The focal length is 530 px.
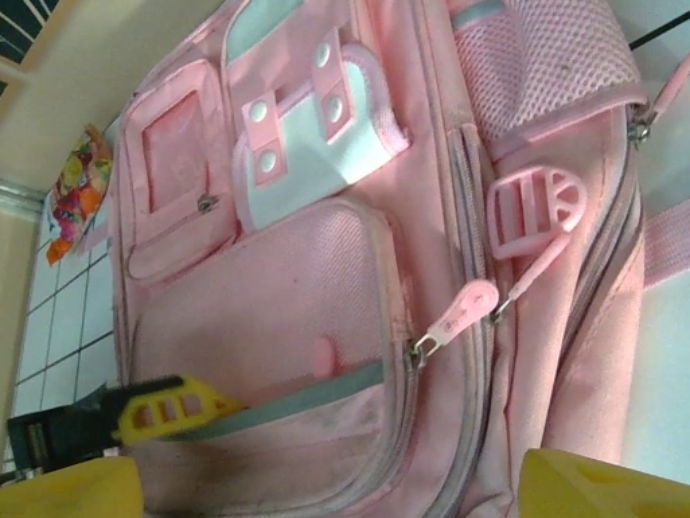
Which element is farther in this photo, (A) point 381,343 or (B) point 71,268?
(B) point 71,268

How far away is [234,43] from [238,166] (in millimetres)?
93

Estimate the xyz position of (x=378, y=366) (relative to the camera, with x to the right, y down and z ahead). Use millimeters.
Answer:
(13, 43, 213)

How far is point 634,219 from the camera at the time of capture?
20.6 cm

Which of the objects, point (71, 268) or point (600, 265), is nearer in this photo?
point (600, 265)

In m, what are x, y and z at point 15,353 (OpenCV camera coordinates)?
(-0.471, 0.134, 0.722)

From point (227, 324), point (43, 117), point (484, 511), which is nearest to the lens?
point (484, 511)

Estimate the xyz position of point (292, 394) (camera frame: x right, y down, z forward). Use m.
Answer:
(-0.024, 0.062, 0.238)

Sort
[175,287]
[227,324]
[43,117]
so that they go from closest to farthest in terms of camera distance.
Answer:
[227,324]
[175,287]
[43,117]

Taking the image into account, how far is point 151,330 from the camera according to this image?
0.347 m

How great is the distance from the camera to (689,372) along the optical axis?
194 mm

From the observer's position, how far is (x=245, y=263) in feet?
0.972

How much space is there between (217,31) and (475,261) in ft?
0.935

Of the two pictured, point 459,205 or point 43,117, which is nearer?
point 459,205

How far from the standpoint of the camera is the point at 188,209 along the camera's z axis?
358 millimetres

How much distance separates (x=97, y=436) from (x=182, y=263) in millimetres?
148

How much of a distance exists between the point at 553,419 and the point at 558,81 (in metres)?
0.134

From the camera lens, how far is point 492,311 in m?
0.206

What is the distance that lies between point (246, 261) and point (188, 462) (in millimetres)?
112

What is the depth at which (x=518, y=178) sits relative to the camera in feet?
0.709

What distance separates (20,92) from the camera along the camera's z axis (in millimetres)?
670

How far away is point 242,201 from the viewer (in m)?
0.322

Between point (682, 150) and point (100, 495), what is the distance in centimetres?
23.4
